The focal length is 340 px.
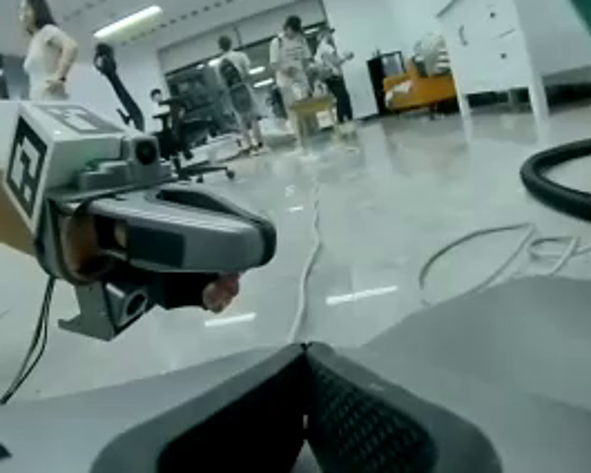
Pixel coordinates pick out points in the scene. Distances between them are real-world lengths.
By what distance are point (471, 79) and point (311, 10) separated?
412.2 centimetres

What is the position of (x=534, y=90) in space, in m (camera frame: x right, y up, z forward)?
(1.095, 0.636, 1.235)

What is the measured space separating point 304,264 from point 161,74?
6.02 m

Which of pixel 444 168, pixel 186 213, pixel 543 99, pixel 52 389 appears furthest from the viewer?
pixel 543 99

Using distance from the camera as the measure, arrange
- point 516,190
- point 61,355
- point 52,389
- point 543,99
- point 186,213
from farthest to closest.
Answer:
point 543,99, point 516,190, point 61,355, point 52,389, point 186,213

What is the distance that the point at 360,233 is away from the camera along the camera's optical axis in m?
0.62

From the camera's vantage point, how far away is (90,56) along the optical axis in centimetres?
478.9

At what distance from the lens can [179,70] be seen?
5243mm

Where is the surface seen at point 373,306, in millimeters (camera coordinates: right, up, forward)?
(91, -84, 393)

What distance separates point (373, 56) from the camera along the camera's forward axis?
16.117 ft

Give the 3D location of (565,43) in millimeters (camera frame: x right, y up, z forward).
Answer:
(1271, 861, 1140)

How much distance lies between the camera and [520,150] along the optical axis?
843mm

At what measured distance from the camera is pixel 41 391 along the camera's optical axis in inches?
14.79

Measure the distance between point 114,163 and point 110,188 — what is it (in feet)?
0.06

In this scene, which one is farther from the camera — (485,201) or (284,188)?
(284,188)

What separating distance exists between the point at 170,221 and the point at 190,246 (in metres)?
0.02

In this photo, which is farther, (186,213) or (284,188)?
(284,188)

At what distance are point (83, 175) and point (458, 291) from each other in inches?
14.70

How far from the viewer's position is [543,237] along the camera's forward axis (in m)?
0.39

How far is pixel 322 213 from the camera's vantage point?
0.83 meters

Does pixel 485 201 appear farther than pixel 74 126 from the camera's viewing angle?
Yes

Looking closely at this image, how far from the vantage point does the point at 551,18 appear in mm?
1105

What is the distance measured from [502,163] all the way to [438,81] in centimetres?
201.9
